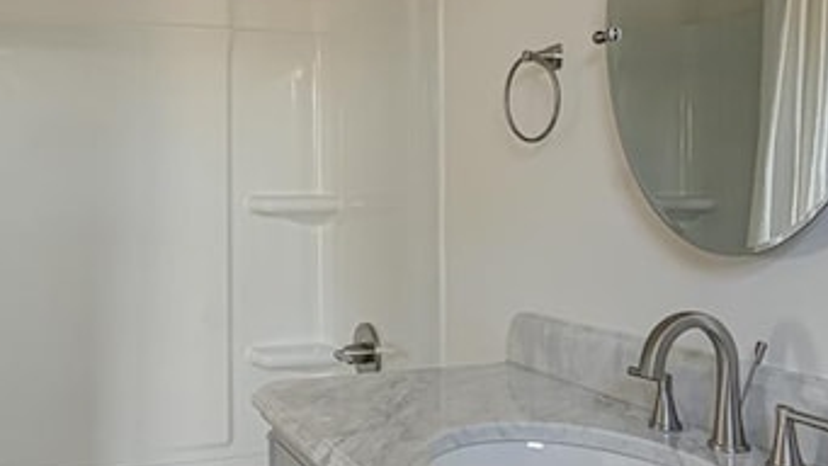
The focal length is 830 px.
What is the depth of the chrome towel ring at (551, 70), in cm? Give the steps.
Opposite edges: (533, 49), (530, 145)
Actual size ≈ 18.3 cm
Apparent size = √((533 - 530)² + (145 - 49)²) = 96 px
Distance from the camera = focal length · actual size / apparent size = 830 · 18.3 / 96 = 158.2 cm
